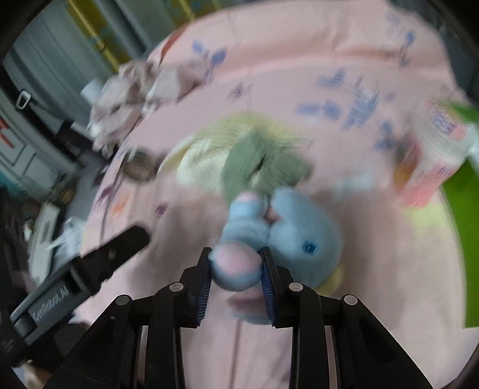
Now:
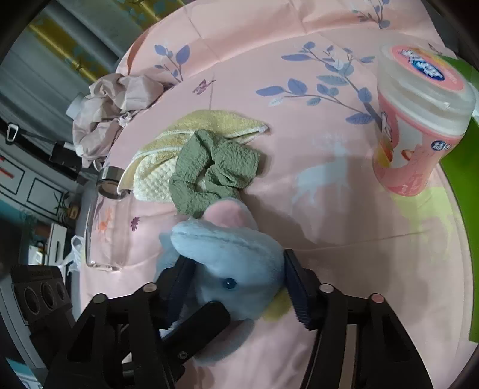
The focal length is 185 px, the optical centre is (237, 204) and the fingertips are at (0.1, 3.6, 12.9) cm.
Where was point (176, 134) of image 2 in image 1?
[230, 130]
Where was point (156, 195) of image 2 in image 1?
[202, 184]
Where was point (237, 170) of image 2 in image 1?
[290, 171]
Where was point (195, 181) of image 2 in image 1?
[248, 176]
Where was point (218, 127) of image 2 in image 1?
[267, 131]
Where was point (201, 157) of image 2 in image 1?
[258, 155]
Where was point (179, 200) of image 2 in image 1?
[232, 191]
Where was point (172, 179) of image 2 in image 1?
[225, 171]
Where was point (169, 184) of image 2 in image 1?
[221, 176]
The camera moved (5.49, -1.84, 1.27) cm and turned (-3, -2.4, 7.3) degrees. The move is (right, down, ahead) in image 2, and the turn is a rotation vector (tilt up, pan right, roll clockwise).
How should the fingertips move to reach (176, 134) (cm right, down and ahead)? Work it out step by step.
Same point in image 1: (230, 130)
Lens distortion: too large to triangulate
Depth ≈ 18.9 cm
Right of the camera ≈ -6.9 cm
Down from the camera ≈ -7.9 cm
Offset = (right, down, depth) - fingertips = (-6.9, -7.9, 18.9) - (0.1, 3.6, 12.9) = (-7.0, -11.5, 6.0) cm
Between the fingers? no
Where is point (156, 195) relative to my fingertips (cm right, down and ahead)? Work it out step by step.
Same point in image 1: (202, 184)
Lens distortion: too large to triangulate
Depth ≈ 18.7 cm
Right of the camera ≈ -8.9 cm
Down from the camera ≈ -1.0 cm
Offset = (right, down, depth) - fingertips = (-8.9, -1.0, 18.7) - (0.1, 3.6, 12.9) = (-9.0, -4.6, 5.8) cm
Between the fingers? no
